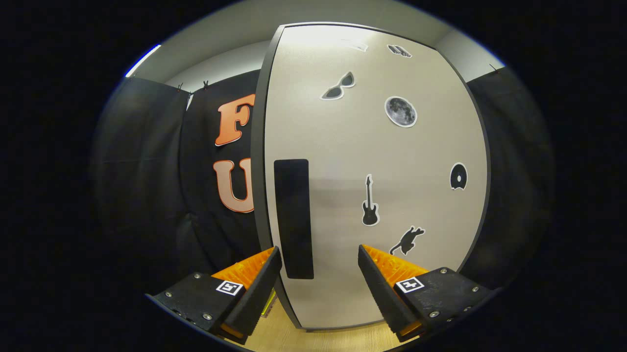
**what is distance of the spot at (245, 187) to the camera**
0.694 meters

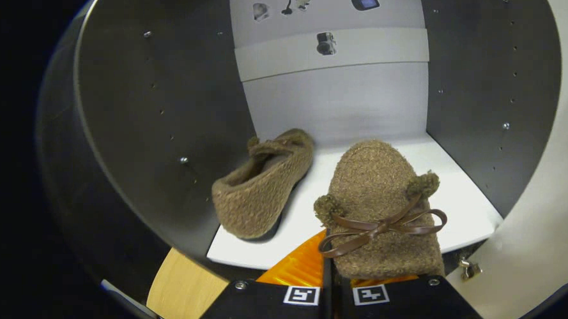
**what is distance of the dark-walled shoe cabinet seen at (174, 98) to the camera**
0.210 meters

